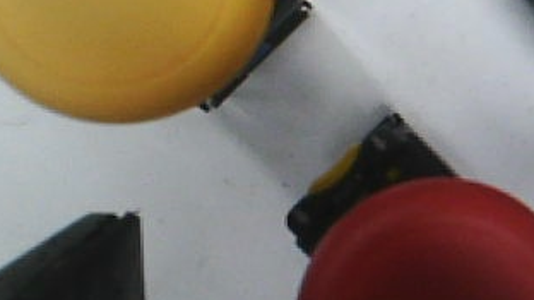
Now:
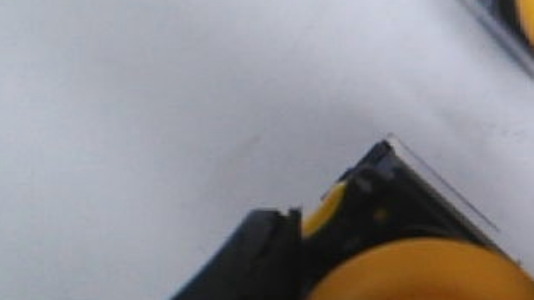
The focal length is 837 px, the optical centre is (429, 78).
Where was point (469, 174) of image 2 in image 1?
out of view
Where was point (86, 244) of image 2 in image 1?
out of view
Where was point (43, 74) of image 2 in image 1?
out of view
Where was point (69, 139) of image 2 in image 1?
out of view
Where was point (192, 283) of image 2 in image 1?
on the gripper
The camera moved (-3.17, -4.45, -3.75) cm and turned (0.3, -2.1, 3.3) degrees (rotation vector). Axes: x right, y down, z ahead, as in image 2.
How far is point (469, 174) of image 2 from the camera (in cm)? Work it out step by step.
Match in image 1: out of view, so can't triangulate
Depth by eye ≈ 22.0 cm
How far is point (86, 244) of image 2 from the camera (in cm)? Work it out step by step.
Match in image 1: out of view, so can't triangulate
Depth by eye ≈ 21.1 cm
